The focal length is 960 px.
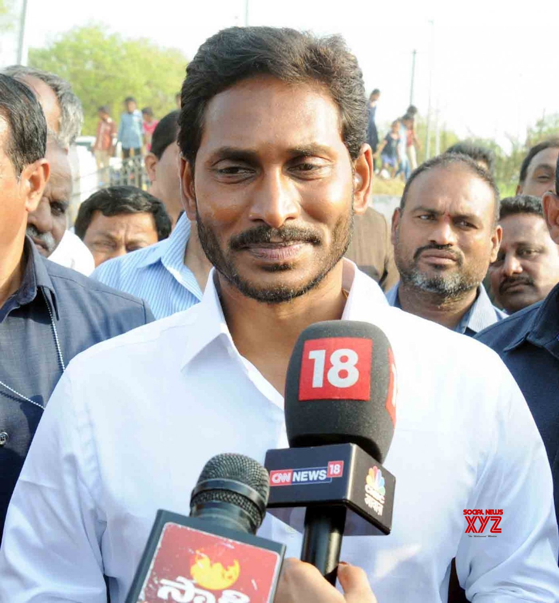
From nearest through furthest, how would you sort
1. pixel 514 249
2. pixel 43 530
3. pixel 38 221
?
1. pixel 43 530
2. pixel 38 221
3. pixel 514 249

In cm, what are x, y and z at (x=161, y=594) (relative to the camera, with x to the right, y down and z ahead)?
(-14, 35, 116)

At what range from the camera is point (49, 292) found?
274 cm

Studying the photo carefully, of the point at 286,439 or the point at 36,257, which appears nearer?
the point at 286,439

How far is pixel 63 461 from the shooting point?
6.91 ft

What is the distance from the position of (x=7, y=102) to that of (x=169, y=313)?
1731mm

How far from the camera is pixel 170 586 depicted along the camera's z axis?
117 centimetres

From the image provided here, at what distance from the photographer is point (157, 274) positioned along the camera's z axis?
4.59 metres

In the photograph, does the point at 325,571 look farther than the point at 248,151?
No

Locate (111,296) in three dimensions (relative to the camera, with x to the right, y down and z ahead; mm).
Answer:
(-502, -15, 2877)

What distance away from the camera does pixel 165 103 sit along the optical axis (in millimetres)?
64375

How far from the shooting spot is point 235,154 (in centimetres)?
226

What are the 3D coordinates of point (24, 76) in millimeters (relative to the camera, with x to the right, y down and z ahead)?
(-1429, -1258, 5395)

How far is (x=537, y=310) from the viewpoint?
3223 mm

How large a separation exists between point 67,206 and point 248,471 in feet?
10.9

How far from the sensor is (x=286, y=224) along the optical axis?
87.5 inches

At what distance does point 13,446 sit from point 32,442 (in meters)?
0.35

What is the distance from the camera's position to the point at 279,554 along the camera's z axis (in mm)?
1199

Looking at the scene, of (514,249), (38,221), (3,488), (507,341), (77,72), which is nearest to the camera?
(3,488)

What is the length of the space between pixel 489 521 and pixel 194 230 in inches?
110

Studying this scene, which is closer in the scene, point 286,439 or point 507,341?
point 286,439

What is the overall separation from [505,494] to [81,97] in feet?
204

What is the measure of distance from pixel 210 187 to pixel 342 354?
2.40 feet
